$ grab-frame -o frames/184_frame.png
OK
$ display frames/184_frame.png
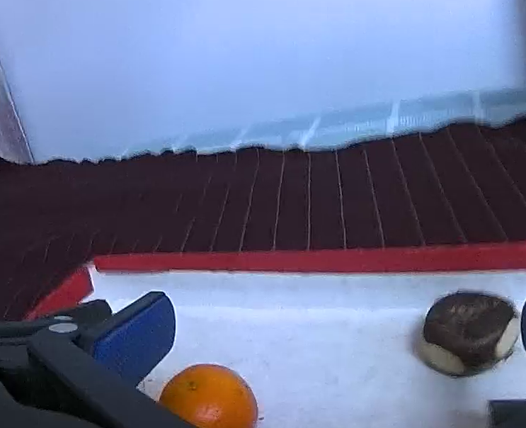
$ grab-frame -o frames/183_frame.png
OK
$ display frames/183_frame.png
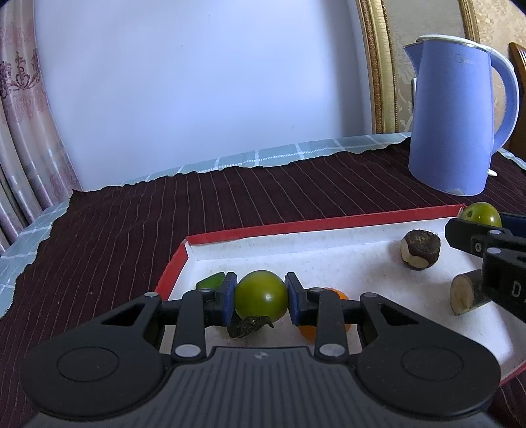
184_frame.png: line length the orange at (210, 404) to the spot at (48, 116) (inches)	43.7
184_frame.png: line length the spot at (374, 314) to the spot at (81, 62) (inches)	38.0
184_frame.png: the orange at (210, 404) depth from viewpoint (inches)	8.0
